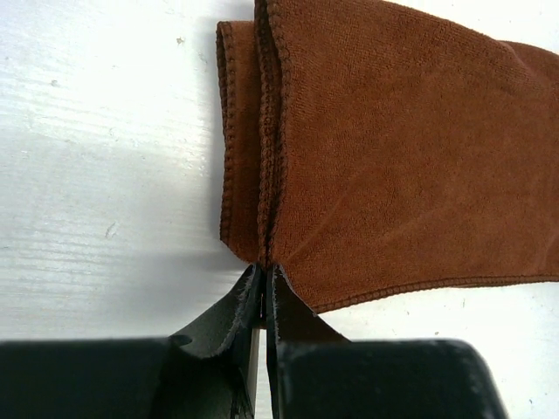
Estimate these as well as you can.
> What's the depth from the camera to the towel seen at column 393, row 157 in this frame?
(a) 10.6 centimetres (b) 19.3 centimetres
b
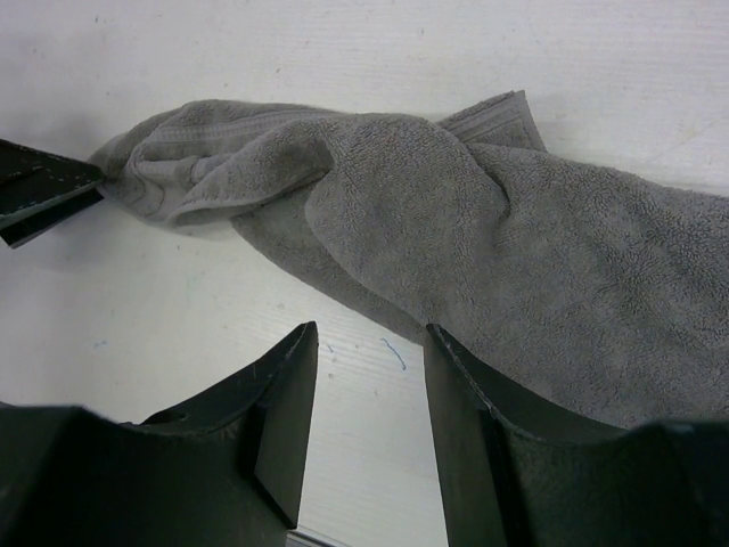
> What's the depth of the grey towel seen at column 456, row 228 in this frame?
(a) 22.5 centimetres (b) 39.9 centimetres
a
